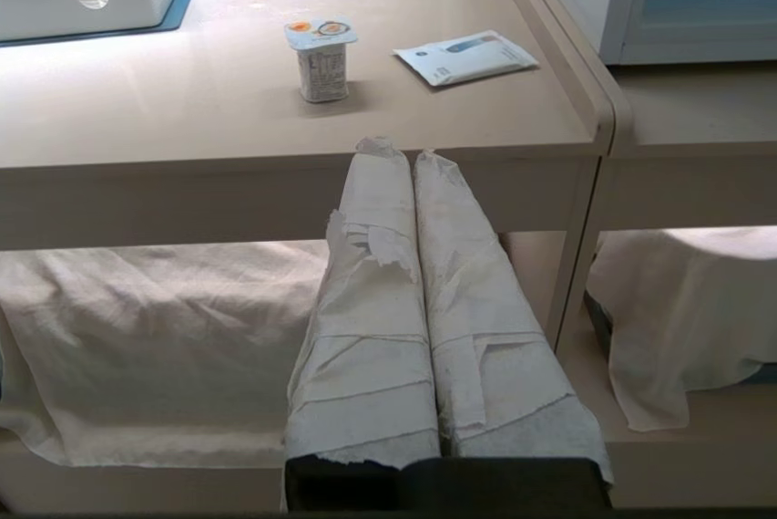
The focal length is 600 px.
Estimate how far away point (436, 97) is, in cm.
57.0
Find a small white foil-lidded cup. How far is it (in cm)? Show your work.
Position in the image: (317, 36)
Edges: (318, 19), (332, 101)
Span in pixels = √((332 − 318)² + (101 − 19)²) = 83 px
Actual span ≈ 7.9 cm
Depth = focal length × actual span / span in pixels = 600 × 7.9 / 83 = 57.1 cm
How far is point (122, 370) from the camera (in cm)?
85.7
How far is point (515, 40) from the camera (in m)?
0.666
